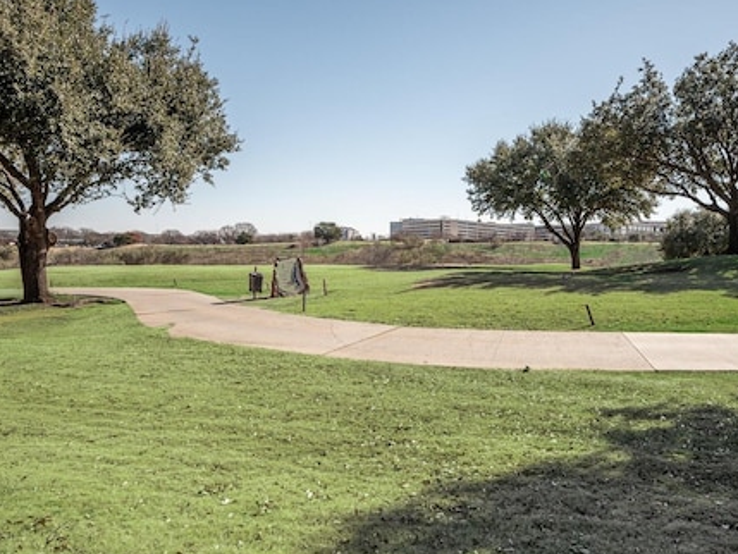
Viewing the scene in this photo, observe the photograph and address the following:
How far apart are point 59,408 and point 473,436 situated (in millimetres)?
5480

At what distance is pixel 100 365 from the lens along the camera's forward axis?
1055cm

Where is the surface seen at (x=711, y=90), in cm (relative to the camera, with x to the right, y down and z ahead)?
(1744, -950, 2770)

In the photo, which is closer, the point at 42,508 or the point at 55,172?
the point at 42,508

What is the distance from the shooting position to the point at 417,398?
7828 millimetres

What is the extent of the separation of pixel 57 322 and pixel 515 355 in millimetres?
14527

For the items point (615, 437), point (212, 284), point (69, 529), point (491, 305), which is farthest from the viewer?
point (212, 284)

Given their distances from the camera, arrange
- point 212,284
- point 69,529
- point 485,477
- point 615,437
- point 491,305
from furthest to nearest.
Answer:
point 212,284 → point 491,305 → point 615,437 → point 485,477 → point 69,529

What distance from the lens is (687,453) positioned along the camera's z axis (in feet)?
17.5

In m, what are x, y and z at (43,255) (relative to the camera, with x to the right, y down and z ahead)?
(-12.01, -0.73, 22.74)

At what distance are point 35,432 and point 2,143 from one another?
17.1 m

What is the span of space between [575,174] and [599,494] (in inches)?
1365

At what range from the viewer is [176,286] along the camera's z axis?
3174cm

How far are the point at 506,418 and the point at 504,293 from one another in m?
14.0

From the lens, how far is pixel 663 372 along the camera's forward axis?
885cm

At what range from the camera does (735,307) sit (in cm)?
1492

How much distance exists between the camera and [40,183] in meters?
22.2

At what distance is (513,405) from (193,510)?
4.35 metres

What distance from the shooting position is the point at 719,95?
27468 millimetres

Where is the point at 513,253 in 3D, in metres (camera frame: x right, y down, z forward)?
(16.57, -2.59, 63.38)

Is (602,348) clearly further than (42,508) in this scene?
Yes

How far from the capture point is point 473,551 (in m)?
3.66

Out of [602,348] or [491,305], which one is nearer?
[602,348]
